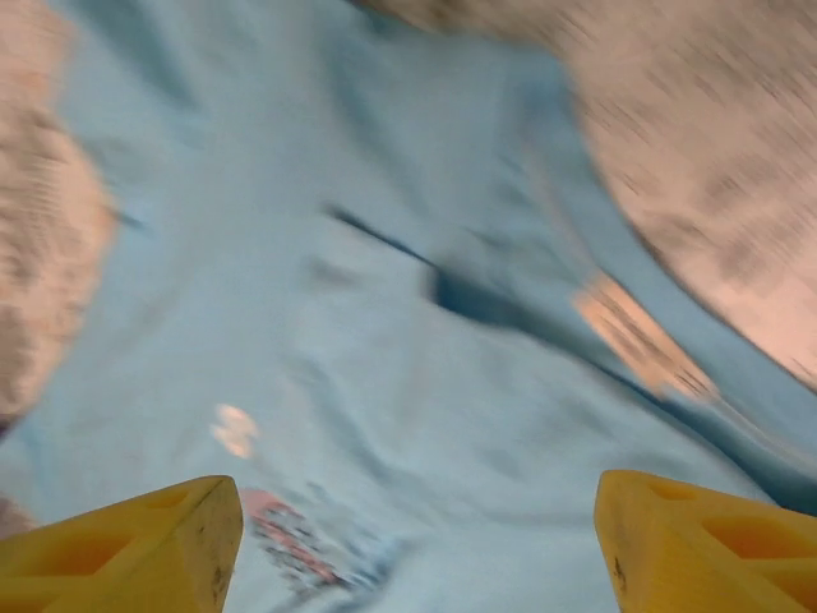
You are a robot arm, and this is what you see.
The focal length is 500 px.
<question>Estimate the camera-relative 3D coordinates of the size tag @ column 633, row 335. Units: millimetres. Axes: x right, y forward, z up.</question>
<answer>(77, 173, -10)</answer>
